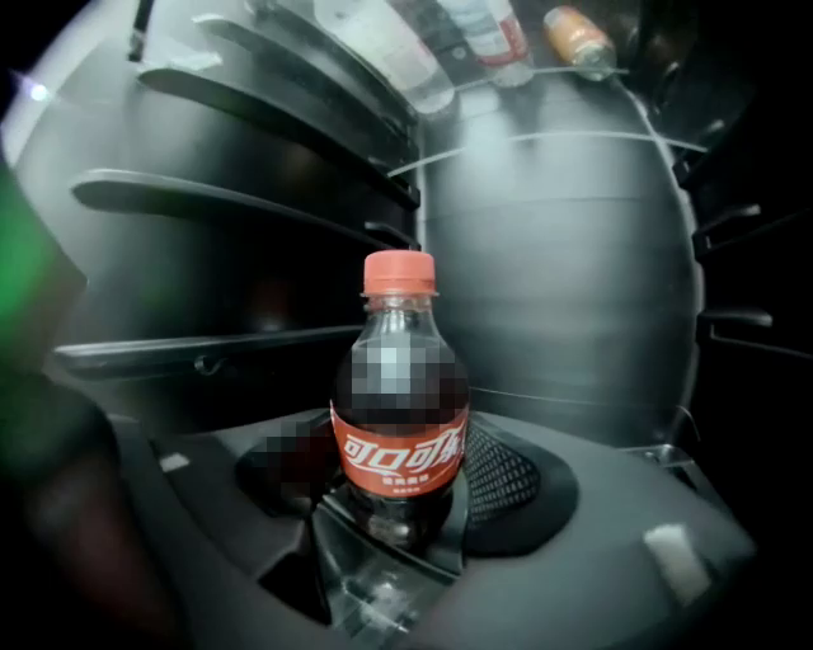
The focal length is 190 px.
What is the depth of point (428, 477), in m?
0.066
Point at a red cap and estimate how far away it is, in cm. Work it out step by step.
Pixel: (390, 272)
Opposite edges: (365, 272), (433, 272)
Apparent size = 433 − 365 = 68 px
Physical size ≈ 2.8 cm
Depth = focal length × physical size / apparent size = 190 × 2.8 / 68 = 7.8 cm
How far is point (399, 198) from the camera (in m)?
0.174
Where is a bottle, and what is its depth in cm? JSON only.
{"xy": [399, 406], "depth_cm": 6.2}
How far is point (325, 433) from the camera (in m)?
0.074
